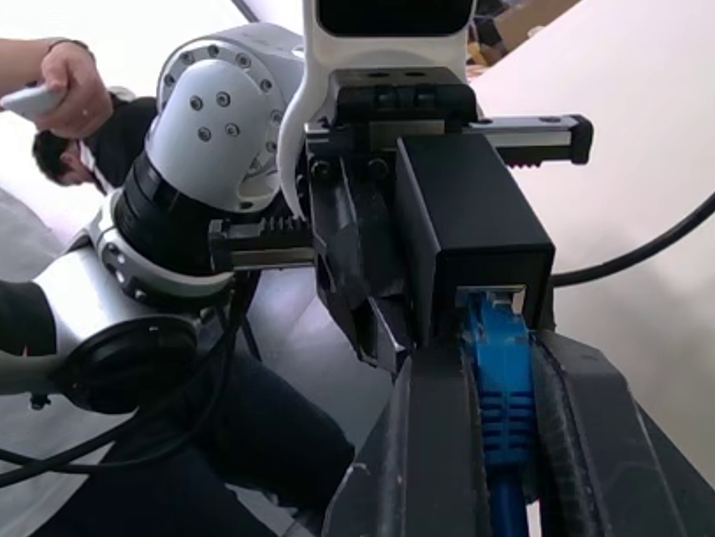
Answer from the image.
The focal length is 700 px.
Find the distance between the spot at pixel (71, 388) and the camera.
I'd say 316 millimeters.
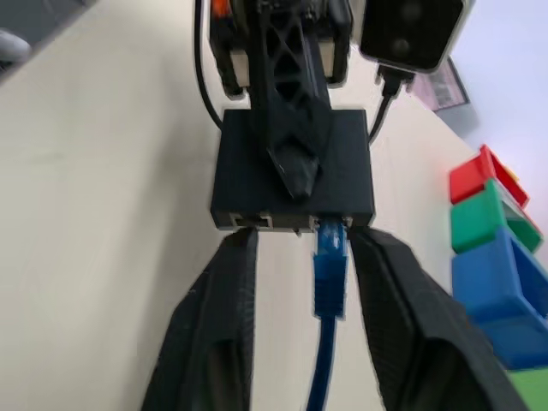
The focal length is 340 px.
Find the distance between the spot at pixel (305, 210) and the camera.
I'd say 103 millimeters.
